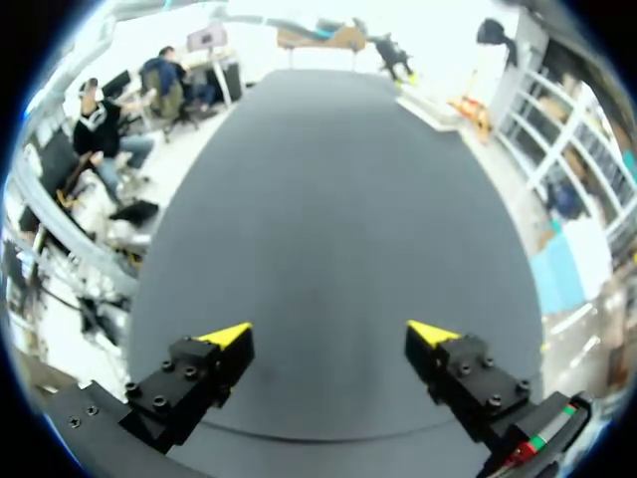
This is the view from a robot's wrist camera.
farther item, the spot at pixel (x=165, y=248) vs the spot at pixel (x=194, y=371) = spot at pixel (x=165, y=248)
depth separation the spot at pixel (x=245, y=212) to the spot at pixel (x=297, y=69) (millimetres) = 419
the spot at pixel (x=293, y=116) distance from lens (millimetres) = 436
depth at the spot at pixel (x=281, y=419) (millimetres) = 166
